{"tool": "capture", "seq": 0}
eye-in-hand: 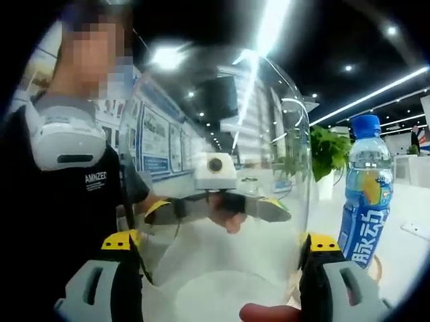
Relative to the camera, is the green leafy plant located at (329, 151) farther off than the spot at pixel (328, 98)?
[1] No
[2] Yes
1
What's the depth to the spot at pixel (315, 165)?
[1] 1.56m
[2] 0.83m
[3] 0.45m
3
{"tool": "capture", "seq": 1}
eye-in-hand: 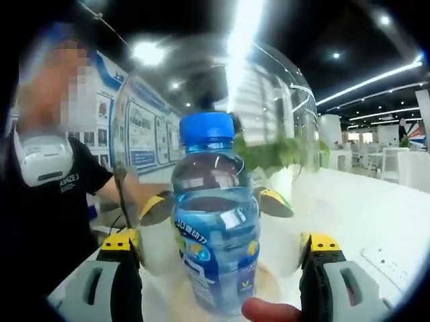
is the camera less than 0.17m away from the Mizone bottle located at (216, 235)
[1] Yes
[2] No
1
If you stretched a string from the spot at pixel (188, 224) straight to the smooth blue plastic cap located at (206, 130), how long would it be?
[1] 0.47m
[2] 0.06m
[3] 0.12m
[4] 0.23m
2
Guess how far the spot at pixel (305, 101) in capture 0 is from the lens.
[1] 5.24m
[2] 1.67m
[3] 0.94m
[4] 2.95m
4
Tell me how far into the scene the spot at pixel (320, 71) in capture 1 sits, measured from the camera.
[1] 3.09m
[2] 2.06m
2
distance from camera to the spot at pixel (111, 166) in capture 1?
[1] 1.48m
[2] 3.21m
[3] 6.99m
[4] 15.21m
1
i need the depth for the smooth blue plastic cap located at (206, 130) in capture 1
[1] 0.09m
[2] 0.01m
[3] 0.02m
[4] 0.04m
1
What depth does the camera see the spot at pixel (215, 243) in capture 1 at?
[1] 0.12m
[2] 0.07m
2
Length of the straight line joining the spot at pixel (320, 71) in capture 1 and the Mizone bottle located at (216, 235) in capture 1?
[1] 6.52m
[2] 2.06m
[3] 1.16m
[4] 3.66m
4
